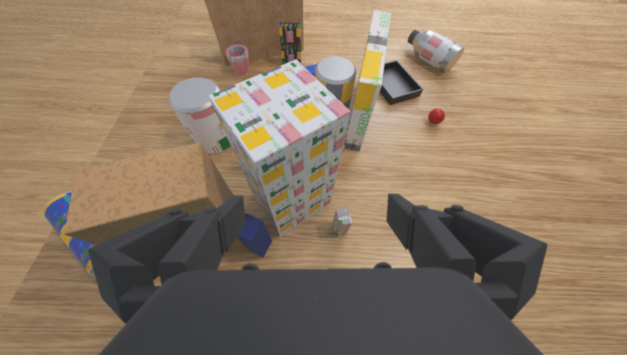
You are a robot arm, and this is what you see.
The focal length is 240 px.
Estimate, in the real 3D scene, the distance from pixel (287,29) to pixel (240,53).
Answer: 12.0 centimeters
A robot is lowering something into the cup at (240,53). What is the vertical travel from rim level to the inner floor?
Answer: 4.1 centimeters
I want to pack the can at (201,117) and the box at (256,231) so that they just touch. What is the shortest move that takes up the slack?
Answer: 17.1 centimeters
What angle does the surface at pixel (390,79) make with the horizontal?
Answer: 0°
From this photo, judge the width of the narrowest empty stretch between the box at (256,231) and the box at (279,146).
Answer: 1.2 centimeters
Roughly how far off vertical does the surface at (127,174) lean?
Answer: 90°
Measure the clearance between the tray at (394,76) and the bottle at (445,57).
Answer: 5.8 centimeters
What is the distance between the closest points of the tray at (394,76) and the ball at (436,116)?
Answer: 5.6 centimeters
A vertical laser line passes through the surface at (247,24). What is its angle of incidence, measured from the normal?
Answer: 90°
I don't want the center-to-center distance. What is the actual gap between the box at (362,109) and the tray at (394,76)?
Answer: 0.8 centimeters
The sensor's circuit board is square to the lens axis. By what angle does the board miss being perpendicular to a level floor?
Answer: 61°
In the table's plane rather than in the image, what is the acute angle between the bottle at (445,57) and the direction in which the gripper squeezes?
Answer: 50°
